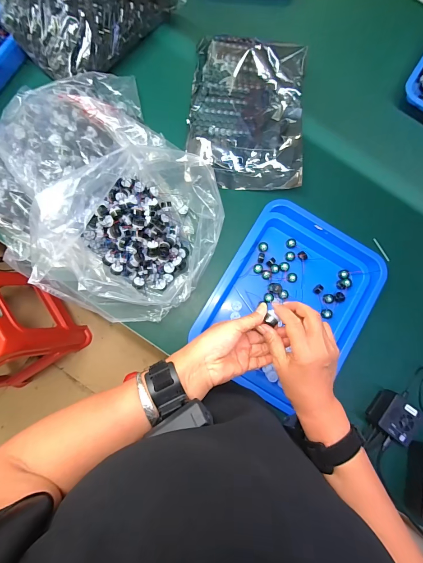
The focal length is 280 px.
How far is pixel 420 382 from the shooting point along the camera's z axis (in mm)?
607

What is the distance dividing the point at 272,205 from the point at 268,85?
0.273 metres

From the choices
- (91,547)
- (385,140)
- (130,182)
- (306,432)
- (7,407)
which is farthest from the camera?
(7,407)

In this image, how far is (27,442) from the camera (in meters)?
0.268

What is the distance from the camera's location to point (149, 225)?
1.780 ft

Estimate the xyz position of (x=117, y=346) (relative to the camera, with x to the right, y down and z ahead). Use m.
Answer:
(-0.446, 0.311, 1.342)

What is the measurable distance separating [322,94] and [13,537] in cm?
95.3

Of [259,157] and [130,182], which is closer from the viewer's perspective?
[130,182]

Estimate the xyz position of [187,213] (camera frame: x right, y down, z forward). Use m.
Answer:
(-0.052, -0.151, 0.620)

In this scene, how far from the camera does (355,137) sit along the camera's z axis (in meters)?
0.731

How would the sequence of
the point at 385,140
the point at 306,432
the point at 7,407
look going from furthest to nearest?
the point at 7,407
the point at 385,140
the point at 306,432

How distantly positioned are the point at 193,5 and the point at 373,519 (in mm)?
1010

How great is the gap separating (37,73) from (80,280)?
1.865 feet

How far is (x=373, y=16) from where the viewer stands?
2.132ft

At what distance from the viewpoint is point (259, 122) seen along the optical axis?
0.632 m

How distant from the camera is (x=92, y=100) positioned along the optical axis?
20.75 inches

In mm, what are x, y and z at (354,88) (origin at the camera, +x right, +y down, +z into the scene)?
(358, -483, 703)

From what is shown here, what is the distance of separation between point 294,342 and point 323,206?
0.562m

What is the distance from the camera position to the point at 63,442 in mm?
271

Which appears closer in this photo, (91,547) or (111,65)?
(91,547)

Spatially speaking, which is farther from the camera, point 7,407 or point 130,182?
point 7,407

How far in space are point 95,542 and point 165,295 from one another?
44.7 cm

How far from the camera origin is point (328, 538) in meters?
0.229
